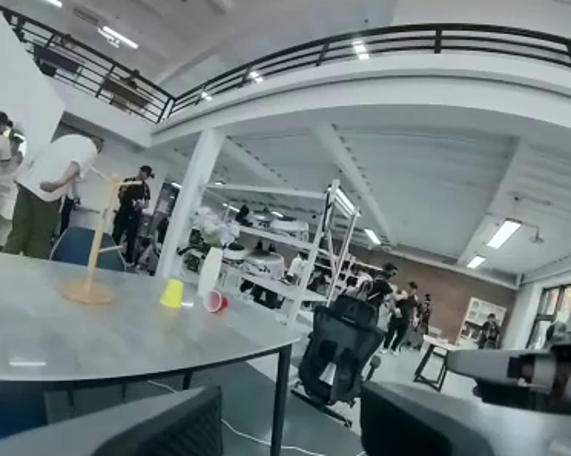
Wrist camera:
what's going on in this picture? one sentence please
it's a tilted view of a big workshop-like room with a table holding a wooden stand and some cups, an office chair, metal shelves and several people in the background.
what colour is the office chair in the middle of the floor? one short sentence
the chair is black.
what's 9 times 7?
it's 63
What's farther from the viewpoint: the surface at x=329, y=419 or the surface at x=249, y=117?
surface at x=249, y=117
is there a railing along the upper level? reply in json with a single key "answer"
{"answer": "yes"}
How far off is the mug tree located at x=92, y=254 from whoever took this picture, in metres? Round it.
0.5
